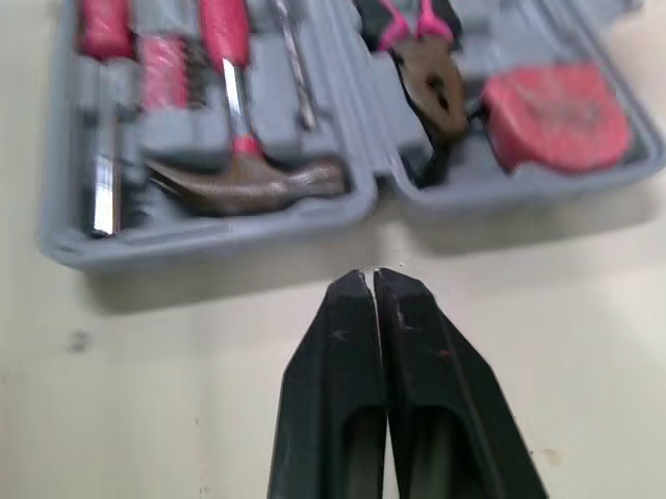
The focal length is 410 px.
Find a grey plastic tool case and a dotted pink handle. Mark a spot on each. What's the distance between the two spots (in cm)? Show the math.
Grey plastic tool case: pixel (368, 124), depth ≈ 16.8 cm
Dotted pink handle: pixel (225, 25), depth ≈ 18.6 cm
Difference in the image plane ≈ 8.2 cm
Depth difference = 18.6 - 16.8 = 1.8 cm
Total distance = √(difference in the image plane² + depth difference²) = √(8.2² + 1.8²) = 8.4 cm
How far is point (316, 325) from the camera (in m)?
0.076
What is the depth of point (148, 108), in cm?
16.6
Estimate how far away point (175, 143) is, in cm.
15.8
